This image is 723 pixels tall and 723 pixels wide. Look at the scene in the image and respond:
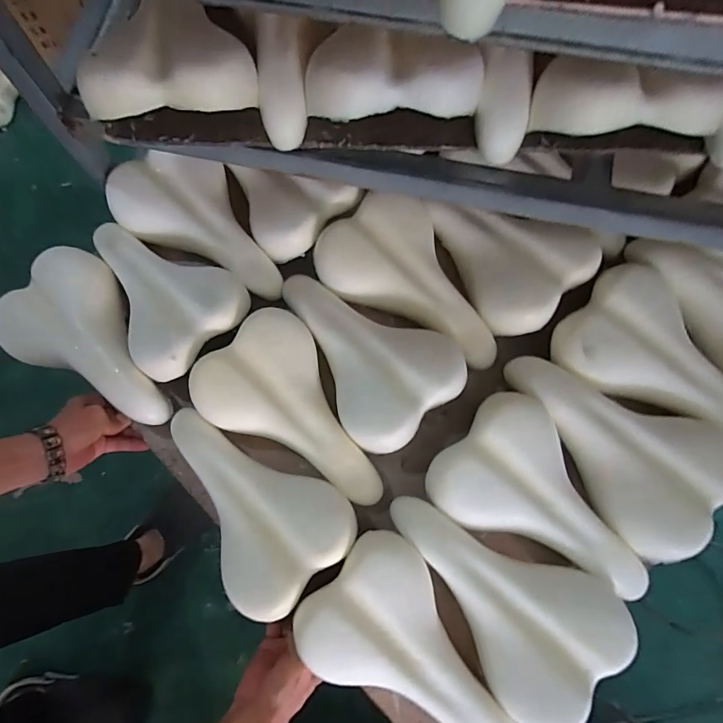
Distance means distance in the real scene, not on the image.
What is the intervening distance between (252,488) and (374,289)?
0.919 ft

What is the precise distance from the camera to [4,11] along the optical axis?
0.39 meters

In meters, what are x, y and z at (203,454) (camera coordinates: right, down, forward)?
(-0.186, 0.110, 0.493)

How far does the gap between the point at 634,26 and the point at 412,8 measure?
0.14m

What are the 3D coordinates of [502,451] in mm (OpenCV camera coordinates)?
(151, 100, 485)

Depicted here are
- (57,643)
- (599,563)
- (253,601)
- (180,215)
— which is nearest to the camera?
(253,601)

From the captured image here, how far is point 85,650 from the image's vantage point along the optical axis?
0.85m

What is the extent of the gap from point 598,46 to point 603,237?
28.8 centimetres

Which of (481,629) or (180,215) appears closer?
(481,629)

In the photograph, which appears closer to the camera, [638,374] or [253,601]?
[253,601]

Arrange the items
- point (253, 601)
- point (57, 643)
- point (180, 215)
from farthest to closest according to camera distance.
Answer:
point (57, 643)
point (180, 215)
point (253, 601)

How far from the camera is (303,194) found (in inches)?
22.01

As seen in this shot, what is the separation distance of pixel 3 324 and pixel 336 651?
550mm

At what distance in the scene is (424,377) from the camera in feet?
1.65

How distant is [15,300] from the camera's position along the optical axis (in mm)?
525

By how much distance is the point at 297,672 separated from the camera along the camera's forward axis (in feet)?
1.43

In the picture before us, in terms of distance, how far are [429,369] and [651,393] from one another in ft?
0.83

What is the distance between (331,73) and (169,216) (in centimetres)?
28.0

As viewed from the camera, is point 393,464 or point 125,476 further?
point 125,476

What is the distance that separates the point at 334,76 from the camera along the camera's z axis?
396mm

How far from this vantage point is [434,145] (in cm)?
46.6

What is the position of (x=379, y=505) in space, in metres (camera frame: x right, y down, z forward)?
(0.021, 0.179, 0.533)

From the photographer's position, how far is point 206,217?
0.55 meters
